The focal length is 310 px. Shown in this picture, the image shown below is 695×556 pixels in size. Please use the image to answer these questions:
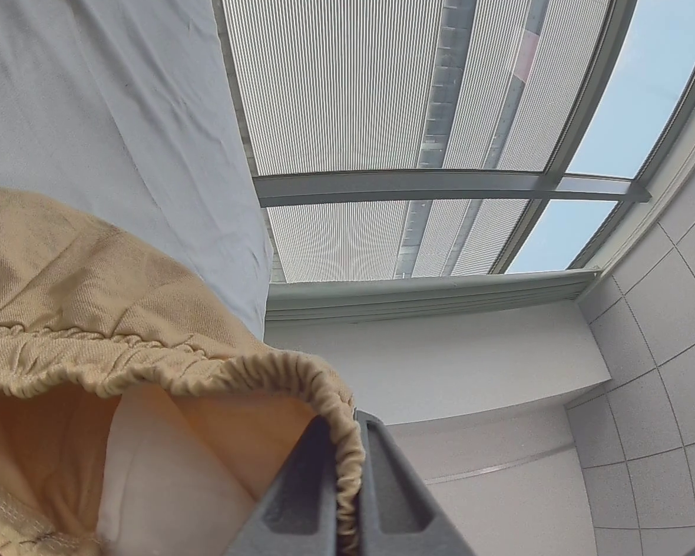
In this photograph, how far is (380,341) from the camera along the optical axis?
2.233 m

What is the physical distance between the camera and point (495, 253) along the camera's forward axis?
6.731ft

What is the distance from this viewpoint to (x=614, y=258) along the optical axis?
78.96 inches

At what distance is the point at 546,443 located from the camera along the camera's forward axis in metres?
2.448

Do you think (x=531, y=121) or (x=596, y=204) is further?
(x=596, y=204)

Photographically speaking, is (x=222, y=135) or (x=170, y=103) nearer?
(x=170, y=103)

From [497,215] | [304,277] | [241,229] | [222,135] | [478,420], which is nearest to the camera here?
[222,135]

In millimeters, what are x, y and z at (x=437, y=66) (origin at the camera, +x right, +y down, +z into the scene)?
(381, -866, 1066)

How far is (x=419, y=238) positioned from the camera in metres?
1.825

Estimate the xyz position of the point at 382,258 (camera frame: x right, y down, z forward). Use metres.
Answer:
(0.223, -0.121, 1.933)

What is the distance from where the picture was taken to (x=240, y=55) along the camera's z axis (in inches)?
37.36

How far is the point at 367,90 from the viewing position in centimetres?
114.1

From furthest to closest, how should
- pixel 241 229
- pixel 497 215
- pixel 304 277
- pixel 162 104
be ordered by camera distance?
1. pixel 304 277
2. pixel 497 215
3. pixel 241 229
4. pixel 162 104

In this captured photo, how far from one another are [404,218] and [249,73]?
1071 millimetres

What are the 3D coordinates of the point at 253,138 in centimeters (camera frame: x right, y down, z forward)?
(-42.9, -63.3, 127.1)

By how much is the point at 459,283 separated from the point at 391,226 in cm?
70.5

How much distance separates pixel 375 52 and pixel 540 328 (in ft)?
7.944

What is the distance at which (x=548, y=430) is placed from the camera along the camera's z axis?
2.512 meters

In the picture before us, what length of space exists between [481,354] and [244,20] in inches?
97.23

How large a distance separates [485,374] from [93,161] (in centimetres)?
243.4

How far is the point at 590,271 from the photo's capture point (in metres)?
2.175

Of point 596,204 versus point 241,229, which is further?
point 596,204

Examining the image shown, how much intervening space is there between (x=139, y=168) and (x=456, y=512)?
3065mm
